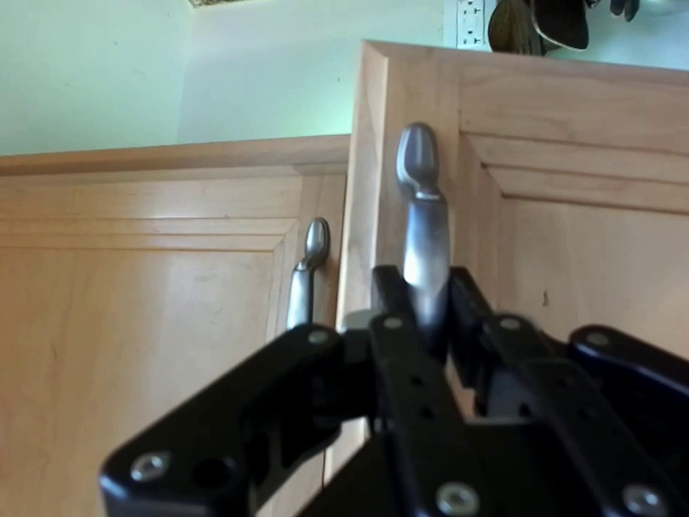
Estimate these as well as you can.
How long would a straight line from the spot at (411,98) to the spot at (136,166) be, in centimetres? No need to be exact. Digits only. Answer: 26
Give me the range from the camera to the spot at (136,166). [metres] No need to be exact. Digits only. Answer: 0.39
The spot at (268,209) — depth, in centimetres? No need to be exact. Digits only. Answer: 33
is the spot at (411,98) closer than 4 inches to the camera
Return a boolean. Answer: false
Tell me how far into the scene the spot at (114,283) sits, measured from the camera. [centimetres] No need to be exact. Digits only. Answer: 36
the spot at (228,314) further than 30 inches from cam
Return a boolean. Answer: false
